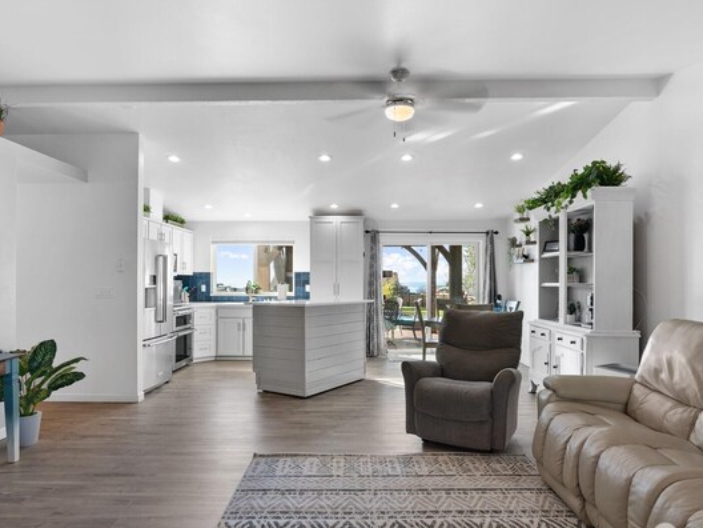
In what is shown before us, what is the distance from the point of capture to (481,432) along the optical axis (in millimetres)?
3452

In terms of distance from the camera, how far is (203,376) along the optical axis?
633cm

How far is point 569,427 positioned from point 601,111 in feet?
11.9

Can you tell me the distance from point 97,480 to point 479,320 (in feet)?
9.95

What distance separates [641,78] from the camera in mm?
4123

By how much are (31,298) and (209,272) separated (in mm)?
3530

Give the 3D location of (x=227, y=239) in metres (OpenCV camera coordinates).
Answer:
(-2.16, -0.42, 8.38)

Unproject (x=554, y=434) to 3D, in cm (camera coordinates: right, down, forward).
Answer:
(112, 94, 267)

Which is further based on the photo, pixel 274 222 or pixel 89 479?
pixel 274 222

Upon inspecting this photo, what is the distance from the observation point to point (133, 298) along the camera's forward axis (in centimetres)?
492

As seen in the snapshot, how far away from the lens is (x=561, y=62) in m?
3.72

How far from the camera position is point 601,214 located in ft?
14.3

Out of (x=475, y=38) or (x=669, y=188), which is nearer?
(x=475, y=38)

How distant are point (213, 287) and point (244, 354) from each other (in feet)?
4.72

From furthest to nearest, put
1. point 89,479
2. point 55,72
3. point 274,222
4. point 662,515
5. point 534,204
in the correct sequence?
point 274,222
point 534,204
point 55,72
point 89,479
point 662,515

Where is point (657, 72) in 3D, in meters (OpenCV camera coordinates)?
(2.50, -1.56, 4.00)

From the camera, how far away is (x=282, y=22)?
308 centimetres

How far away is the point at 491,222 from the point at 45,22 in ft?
21.9

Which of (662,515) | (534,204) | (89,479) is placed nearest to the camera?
(662,515)

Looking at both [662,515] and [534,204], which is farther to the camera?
[534,204]

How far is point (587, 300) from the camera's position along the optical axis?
5025 mm

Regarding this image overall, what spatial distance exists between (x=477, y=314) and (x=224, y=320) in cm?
467

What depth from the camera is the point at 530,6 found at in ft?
9.61
